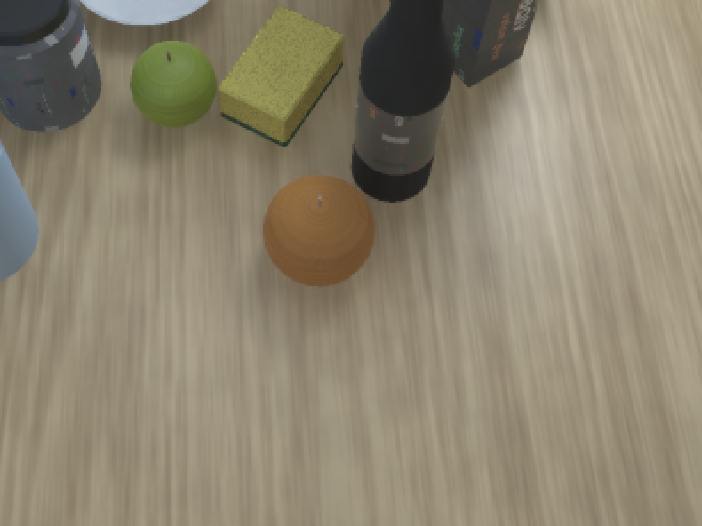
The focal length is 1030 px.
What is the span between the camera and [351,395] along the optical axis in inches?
27.89

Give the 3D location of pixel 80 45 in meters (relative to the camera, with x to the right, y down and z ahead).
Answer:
(-0.195, -0.157, 0.732)

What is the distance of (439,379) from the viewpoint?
0.72 m

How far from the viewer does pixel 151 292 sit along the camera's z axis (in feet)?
2.41

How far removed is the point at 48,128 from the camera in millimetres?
777

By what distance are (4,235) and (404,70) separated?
292mm

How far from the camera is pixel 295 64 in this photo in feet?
2.55

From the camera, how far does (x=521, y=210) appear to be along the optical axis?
0.78m

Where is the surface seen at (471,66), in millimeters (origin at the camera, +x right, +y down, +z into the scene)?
(92, -150, 799)

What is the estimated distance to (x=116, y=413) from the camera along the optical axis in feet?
2.28

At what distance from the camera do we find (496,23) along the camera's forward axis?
762 millimetres
